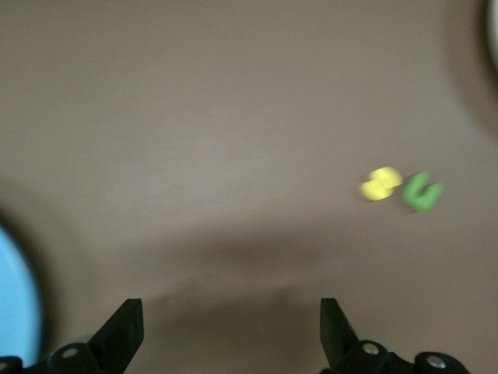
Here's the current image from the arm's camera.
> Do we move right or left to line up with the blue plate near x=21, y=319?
The blue plate near x=21, y=319 lies to the gripper's left.
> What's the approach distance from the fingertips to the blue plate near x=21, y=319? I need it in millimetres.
The approach-axis offset between the TCP and the blue plate near x=21, y=319 is 31 millimetres.
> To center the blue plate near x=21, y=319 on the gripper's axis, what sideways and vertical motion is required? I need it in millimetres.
The alignment correction needed for the blue plate near x=21, y=319 in the gripper's frame is 141 millimetres left and 26 millimetres down.
